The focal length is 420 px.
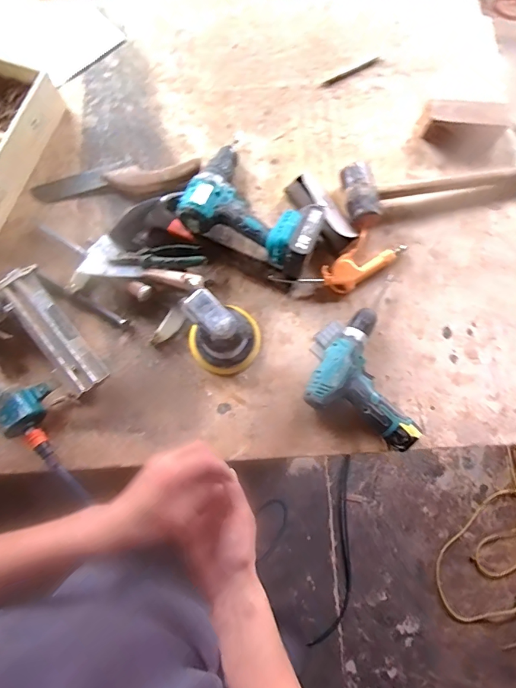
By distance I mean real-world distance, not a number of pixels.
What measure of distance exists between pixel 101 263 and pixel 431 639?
4.972 ft

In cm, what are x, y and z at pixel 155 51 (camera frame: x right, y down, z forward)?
(-21.1, -60.1, 85.4)

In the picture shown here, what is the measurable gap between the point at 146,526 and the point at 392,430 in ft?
1.28

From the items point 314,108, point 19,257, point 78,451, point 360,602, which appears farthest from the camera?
point 360,602

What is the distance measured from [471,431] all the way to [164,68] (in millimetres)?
905

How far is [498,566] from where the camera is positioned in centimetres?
141.4

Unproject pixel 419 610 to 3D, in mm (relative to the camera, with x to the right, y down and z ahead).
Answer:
(527, 868, 1356)

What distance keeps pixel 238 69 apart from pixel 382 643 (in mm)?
1655

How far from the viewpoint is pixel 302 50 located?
0.85 meters

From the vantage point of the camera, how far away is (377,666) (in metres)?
1.32

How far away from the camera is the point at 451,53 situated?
85.4 centimetres

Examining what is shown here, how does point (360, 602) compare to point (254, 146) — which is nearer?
point (254, 146)

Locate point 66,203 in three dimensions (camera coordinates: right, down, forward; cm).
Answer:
(-35.8, -26.3, 77.7)

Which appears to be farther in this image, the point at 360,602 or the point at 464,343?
the point at 360,602

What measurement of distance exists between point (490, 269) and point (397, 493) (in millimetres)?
967

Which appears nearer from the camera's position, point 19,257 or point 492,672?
point 19,257

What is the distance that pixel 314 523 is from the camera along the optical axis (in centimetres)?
139.0

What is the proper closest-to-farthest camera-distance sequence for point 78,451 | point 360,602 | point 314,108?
point 78,451 < point 314,108 < point 360,602

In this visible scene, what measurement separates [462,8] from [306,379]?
0.88 m

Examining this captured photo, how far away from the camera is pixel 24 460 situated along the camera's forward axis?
2.177ft

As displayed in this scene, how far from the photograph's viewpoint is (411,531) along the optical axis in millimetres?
1422

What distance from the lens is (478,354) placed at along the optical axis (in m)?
0.72

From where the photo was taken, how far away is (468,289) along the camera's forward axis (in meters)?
0.75
